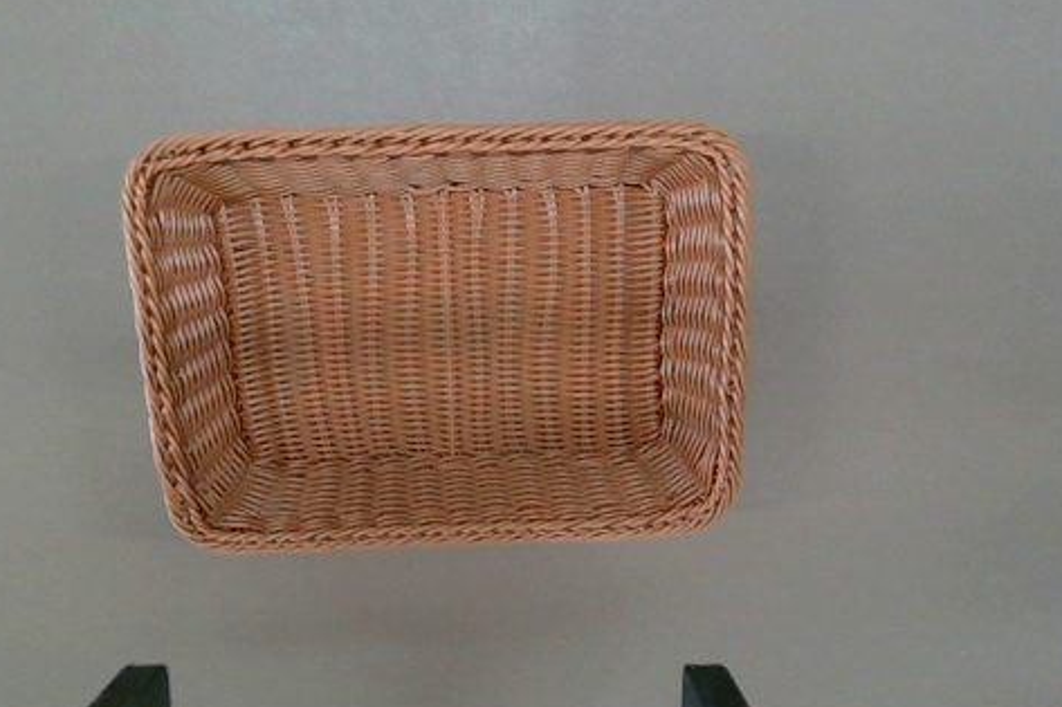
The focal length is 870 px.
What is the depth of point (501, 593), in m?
0.600
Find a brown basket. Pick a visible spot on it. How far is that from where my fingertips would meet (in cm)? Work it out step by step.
Where the fingertips would meet: pixel (428, 684), depth ≈ 16.4 cm
Brown basket: pixel (423, 335), depth ≈ 54.9 cm
Ahead = object depth - fingertip depth = 54.9 - 16.4 = 38.5 cm
Right of the fingertips ≈ -2.7 cm
Down from the fingertips ≈ -7.5 cm
Total distance = √(ahead² + right² + down²) = √(38.5² + (-2.7)² + (-7.5)²) = 39.3 cm
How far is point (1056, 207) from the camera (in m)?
0.552
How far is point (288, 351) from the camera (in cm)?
54.7
